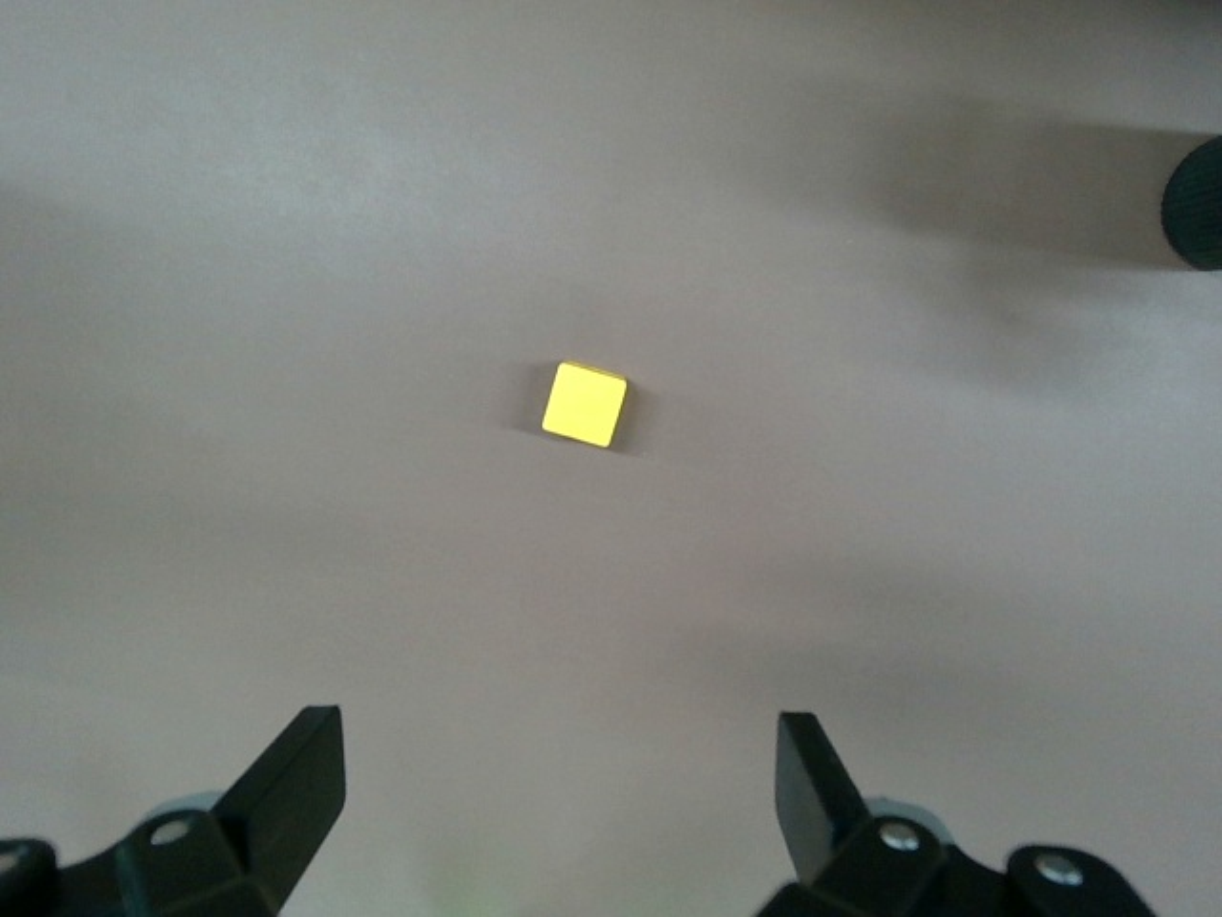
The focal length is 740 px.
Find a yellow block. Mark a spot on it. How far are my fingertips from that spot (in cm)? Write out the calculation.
Where the fingertips would meet: pixel (567, 730), depth ≈ 16.4 cm
Yellow block: pixel (587, 396), depth ≈ 51.8 cm
Forward = object depth - fingertip depth = 51.8 - 16.4 = 35.4 cm
Right of the fingertips ≈ -0.9 cm
Down from the fingertips ≈ -10.5 cm
Total distance = √(forward² + right² + down²) = √(35.4² + (-0.9)² + (-10.5)²) = 36.9 cm
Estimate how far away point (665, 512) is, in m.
0.579
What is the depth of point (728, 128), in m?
0.528
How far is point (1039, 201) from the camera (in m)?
0.533
